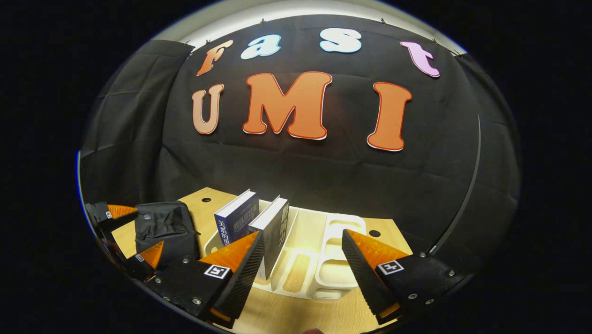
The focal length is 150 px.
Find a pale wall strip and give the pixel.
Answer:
[296,10]

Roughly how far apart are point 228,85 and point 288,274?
34.05 inches

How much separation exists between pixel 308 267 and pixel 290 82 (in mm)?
707

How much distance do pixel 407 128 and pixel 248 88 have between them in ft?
2.167

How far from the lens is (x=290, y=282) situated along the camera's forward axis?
0.282 meters

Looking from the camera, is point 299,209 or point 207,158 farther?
point 207,158

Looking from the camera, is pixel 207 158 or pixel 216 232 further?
pixel 207 158

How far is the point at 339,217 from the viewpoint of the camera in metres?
0.341

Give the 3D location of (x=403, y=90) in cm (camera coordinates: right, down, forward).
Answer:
(38.6, -32.1, 37.4)

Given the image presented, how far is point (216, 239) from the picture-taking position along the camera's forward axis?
297 mm

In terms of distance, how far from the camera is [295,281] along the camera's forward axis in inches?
11.21

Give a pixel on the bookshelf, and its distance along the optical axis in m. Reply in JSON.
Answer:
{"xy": [325, 261], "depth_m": 0.227}

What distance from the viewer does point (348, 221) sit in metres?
0.330

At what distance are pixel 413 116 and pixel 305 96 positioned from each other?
412mm

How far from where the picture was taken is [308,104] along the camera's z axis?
502 millimetres

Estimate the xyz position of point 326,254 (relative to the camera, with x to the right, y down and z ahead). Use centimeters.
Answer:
(5.9, 19.2, 24.3)

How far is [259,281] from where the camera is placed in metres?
0.273

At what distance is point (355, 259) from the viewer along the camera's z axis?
9.5 centimetres

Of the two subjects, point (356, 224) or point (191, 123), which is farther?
point (191, 123)
